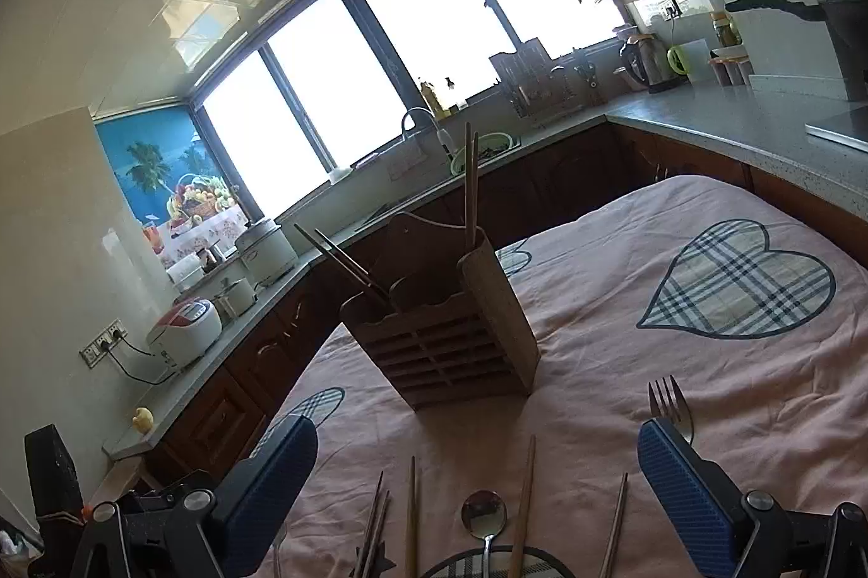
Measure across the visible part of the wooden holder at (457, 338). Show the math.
Real size ≈ 17.9 cm
Edge pixels: (389, 227), (473, 398)
Size in pixels = sqrt((473 - 389)^2 + (398 - 227)^2) = 191 px
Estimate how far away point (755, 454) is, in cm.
17.0
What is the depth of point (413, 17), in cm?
199.7
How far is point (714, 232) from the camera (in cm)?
37.2
